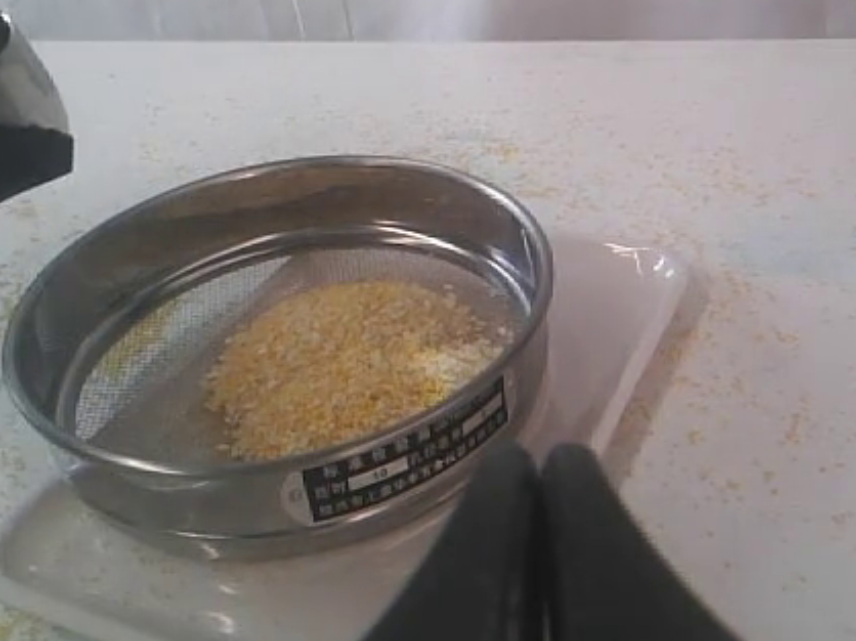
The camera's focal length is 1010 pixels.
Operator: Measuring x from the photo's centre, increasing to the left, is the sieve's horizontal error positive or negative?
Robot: Positive.
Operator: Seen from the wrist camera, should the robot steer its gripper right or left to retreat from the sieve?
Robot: Right.
